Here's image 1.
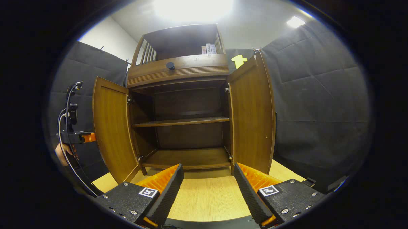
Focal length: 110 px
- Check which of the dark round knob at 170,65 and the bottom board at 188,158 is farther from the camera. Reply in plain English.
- The bottom board, I'd say.
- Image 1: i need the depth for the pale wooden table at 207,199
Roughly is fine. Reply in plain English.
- I'd say 346 mm.
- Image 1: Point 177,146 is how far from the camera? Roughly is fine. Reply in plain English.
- Estimated at 862 mm.
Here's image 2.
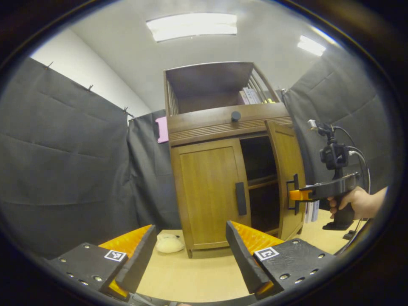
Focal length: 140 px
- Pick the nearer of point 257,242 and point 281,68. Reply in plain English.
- That would be point 257,242.
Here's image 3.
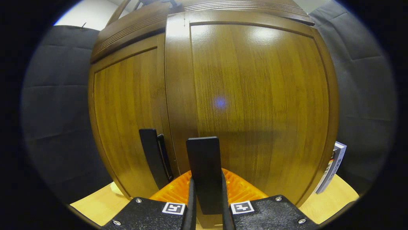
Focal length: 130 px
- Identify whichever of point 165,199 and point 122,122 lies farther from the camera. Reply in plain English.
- Point 122,122 is the farther one.
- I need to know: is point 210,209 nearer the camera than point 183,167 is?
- yes
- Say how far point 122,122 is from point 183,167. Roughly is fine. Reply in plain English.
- Around 156 mm, point to point.
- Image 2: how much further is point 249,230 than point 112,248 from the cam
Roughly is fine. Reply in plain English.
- By about 44 mm.
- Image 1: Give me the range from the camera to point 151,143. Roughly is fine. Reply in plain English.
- Its depth is about 722 mm.
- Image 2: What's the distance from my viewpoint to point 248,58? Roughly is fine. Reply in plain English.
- 611 mm, roughly.
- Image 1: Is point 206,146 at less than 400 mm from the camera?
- no
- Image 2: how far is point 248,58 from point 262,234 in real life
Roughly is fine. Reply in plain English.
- Close to 926 mm.
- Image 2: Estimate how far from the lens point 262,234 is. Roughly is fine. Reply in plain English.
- I'd estimate 94 mm.
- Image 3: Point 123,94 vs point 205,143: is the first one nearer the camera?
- no
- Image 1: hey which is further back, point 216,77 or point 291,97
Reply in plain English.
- point 291,97
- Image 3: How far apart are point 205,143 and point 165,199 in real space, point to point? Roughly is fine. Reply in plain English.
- Roughly 72 mm in a straight line.
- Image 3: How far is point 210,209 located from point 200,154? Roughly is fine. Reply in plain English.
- Approximately 92 mm.
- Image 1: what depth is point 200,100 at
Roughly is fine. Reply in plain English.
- 830 mm from the camera.
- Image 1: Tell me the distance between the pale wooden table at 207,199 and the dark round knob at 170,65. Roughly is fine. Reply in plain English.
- Roughly 718 mm in a straight line.
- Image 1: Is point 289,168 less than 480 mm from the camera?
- no
